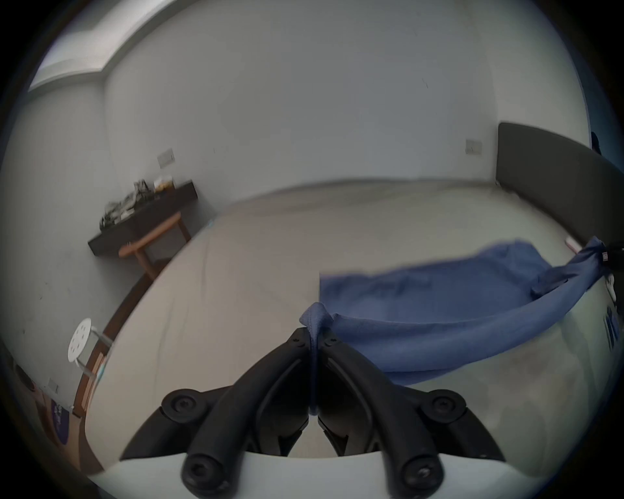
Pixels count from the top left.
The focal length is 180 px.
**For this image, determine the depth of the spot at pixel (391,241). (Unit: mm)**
545 millimeters

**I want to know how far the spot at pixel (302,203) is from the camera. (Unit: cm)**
93.7 centimeters

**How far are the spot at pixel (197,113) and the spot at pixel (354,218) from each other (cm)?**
119.5 centimeters

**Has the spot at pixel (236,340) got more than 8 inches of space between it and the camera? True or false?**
True

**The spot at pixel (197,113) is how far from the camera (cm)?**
82.7 centimeters

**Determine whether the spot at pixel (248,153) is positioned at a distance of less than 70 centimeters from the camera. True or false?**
False

